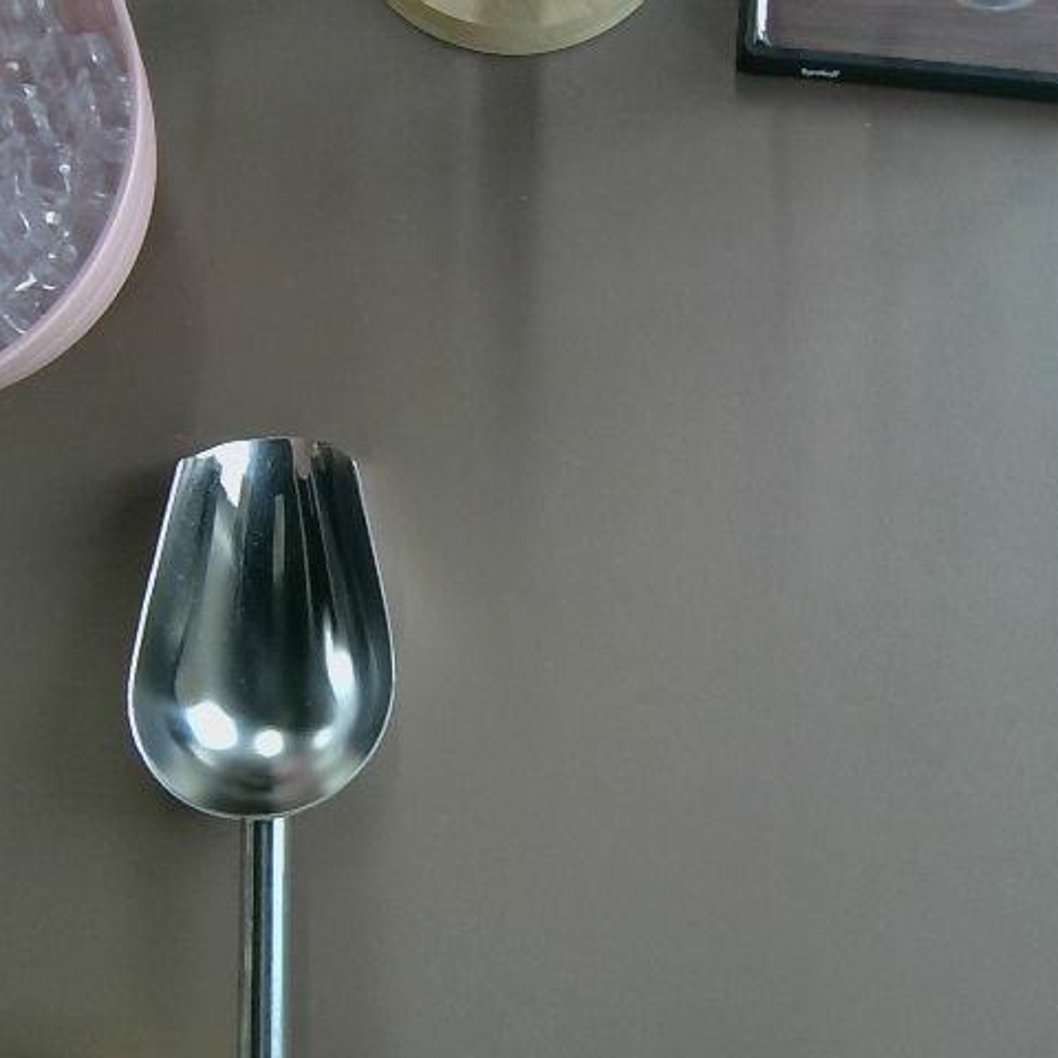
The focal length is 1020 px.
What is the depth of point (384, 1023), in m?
0.411
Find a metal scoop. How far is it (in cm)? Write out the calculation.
Location: (265, 660)
Opposite edges: (139, 748), (373, 748)
Apparent span = 373 - 139 = 234 px
Physical span: about 8.4 cm
Depth = focal length * physical span / apparent span = 1020 * 8.4 / 234 = 36.6 cm
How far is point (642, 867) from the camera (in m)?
0.417
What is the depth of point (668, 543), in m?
0.422
